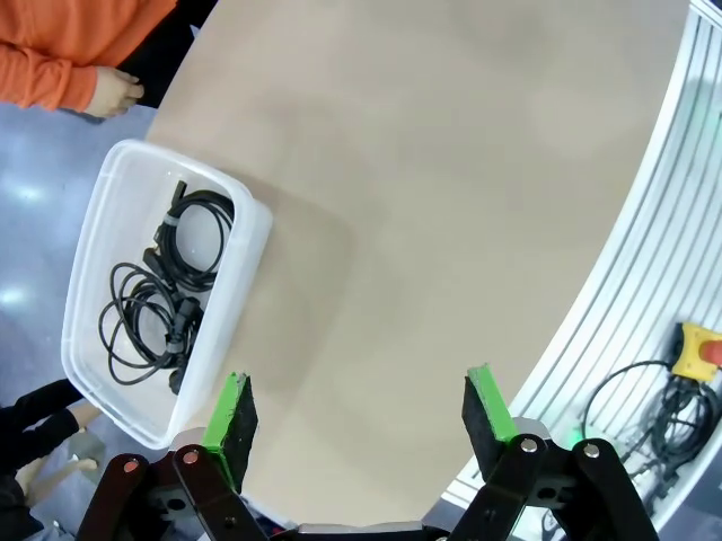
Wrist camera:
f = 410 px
Tell me the distance from the viewpoint to the spot at x=521, y=205. Give it in cm. Spell it out. Answer: Forty-two centimetres.
Along the viewing direction, how far away is the spot at x=530, y=114? Give it in cm. Spell it out. Answer: Forty-one centimetres.
Who's farther from the camera here, the spot at x=609, y=130 or the spot at x=103, y=437? Answer: The spot at x=103, y=437.
I'd like to know which is nearer the camera: the spot at x=36, y=312 or the spot at x=98, y=223. Answer: The spot at x=98, y=223.
Distance of the spot at x=521, y=337 from camera < 30 centimetres? (yes/no) Answer: No.
